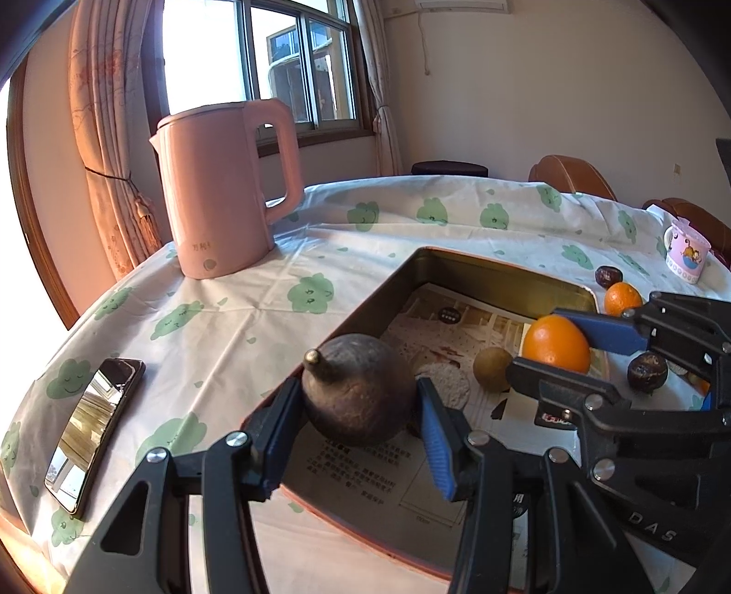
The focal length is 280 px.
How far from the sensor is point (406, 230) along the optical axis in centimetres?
35.5

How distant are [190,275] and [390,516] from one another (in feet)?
1.16

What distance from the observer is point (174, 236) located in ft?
0.98

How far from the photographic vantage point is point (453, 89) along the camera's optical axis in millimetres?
1839

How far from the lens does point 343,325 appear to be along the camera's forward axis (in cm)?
15.1

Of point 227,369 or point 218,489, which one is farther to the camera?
point 227,369

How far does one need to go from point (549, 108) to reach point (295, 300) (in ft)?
8.51

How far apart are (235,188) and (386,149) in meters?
2.14

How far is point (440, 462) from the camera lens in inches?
2.88

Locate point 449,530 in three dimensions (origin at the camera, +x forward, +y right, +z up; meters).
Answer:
(0.091, 0.040, -0.106)

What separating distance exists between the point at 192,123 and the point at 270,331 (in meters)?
0.25

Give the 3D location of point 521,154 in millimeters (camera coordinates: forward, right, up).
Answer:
(1906, 1326, 1231)

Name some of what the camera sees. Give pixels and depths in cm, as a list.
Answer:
- small tan round fruit [491, 368]: 14.8 cm
- stubby stem [315, 363]: 9.5 cm

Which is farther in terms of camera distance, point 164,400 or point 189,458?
point 164,400

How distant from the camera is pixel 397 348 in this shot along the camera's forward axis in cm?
19.5

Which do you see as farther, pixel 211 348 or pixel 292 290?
pixel 292 290

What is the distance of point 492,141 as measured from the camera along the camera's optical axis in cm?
196.3

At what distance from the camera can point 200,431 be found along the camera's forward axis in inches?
5.55
